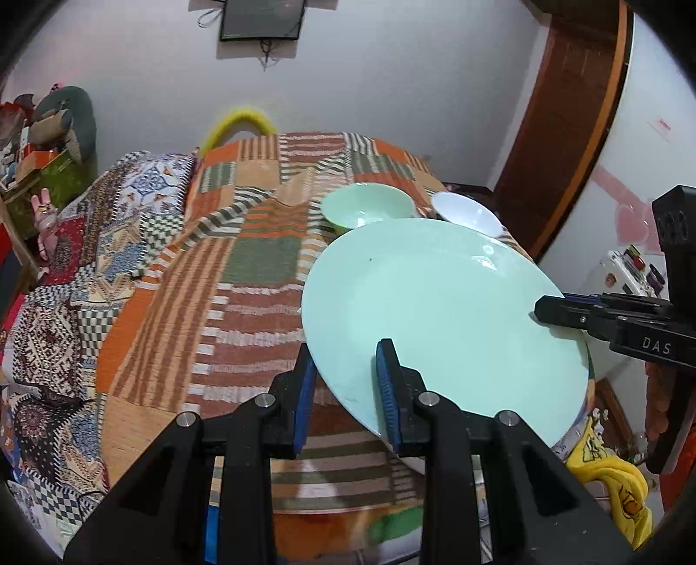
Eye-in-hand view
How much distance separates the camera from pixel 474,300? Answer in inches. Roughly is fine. About 6 inches from the camera.
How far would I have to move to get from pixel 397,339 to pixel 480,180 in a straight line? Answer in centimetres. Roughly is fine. Roughly 253 centimetres in a straight line.
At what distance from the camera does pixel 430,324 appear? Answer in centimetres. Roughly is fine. About 14 centimetres.
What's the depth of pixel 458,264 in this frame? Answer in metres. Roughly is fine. 0.17 metres, roughly.
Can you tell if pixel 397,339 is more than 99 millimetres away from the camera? yes
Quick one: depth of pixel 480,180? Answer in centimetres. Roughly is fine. It's roughly 214 centimetres from the lens.
